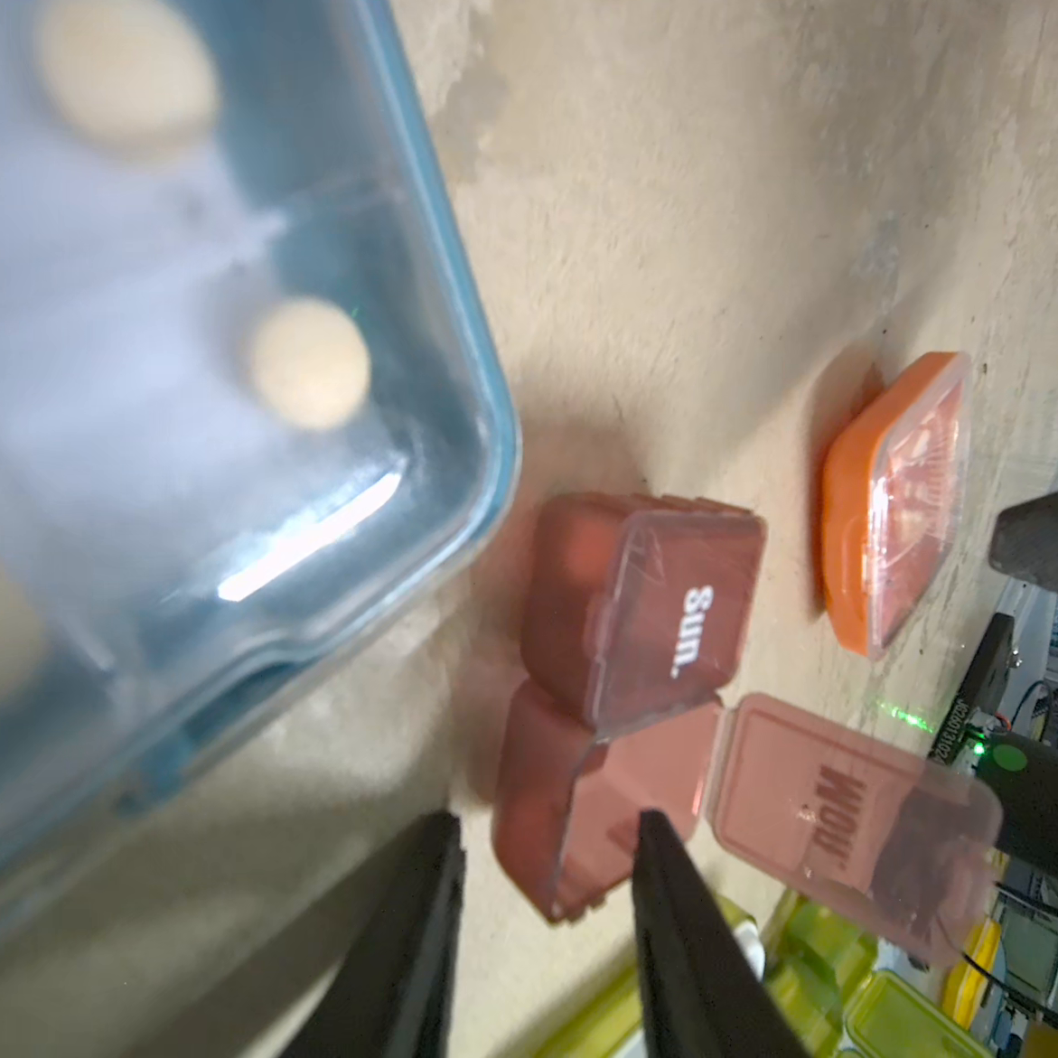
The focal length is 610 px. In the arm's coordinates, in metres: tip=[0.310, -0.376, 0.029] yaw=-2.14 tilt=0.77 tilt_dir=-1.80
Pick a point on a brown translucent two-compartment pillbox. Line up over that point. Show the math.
Brown translucent two-compartment pillbox: pixel (645, 593)
Spot straight below the gripper: (555, 843)
Gap right in the image ≈ 0.008 m
Gap up in the image ≈ 0.040 m
Image right, in the arm's axes = (cos(yaw), sin(yaw)) = (cos(-2.14), sin(-2.14)) = (-0.539, -0.842)
Image up, in the arm's axes = (-sin(yaw), cos(yaw)) = (0.842, -0.539)
Move = gap right × image right + gap up × image up = 0.008 × (-0.539, -0.842) + 0.040 × (0.842, -0.539) = (0.029, -0.028) m
Goal = tip + move = (0.310, -0.376) + (0.029, -0.028) = (0.339, -0.404) m
Distance to move = √(0.029² + (-0.028)²) = 0.040 m
Already lined up (within 0.02 m)? 0.040 ≥ 0.02, so no
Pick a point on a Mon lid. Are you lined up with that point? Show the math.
Mon lid: pixel (841, 800)
Spot straight below the gripper: (555, 843)
Gap right in the image ≈ 0.039 m
Gap up in the image ≈ 0.002 m
Image right, in the arm's axes = (cos(yaw), sin(yaw)) = (cos(-2.14), sin(-2.14)) = (-0.539, -0.842)
Image up, in the arm's axes = (-sin(yaw), cos(yaw)) = (0.842, -0.539)
Move = gap right × image right + gap up × image up = 0.039 × (-0.539, -0.842) + 0.002 × (0.842, -0.539) = (-0.019, -0.034) m
Goal = tip + move = (0.310, -0.376) + (-0.019, -0.034) = (0.291, -0.410) m
Distance to move = √((-0.019)² + (-0.034)²) = 0.039 m
Lined up (within 0.02 m)? 0.039 ≥ 0.02, so no
